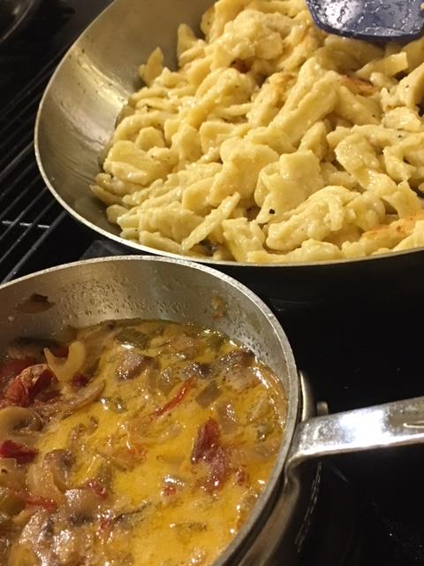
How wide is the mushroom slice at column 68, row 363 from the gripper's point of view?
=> 21 mm.
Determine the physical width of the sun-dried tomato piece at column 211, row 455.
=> 17 mm.
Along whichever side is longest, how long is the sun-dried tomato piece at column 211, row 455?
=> 33 mm.
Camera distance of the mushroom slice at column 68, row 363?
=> 584 mm.
